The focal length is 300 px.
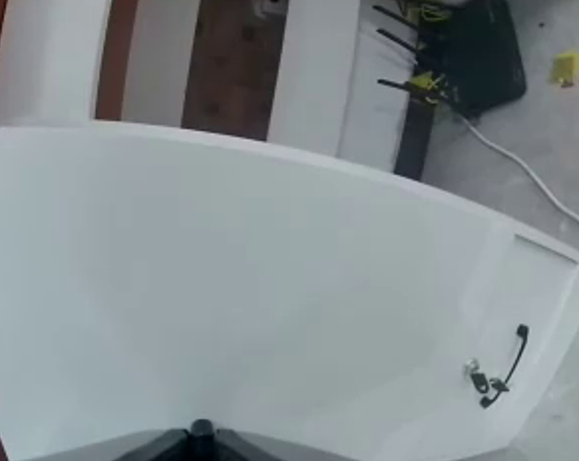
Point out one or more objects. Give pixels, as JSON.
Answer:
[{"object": "handle", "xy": [514, 366]}]

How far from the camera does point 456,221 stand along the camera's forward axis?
0.254m

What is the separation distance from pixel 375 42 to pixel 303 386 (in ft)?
2.476

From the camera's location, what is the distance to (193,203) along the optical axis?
188 mm

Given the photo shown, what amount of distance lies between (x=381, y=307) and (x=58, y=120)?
0.895ft

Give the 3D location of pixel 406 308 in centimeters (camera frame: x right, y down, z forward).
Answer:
(10.2, 6.3, 25.3)

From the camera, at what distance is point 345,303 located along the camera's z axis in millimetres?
235

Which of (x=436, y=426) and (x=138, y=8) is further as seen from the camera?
(x=138, y=8)

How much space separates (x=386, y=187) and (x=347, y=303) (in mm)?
91

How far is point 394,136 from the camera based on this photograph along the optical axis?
0.757m

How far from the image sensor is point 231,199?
19.5cm

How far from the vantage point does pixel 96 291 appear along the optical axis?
0.574 ft

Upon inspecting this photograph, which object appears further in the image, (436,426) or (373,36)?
(373,36)

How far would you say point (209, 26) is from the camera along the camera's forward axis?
614mm

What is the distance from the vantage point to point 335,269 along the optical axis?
0.226 meters

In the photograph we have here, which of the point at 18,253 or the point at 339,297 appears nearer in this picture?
the point at 18,253

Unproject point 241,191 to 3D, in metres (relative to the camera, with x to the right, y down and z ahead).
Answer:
(-0.030, -0.026, 0.196)

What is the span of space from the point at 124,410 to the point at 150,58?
26.01 inches
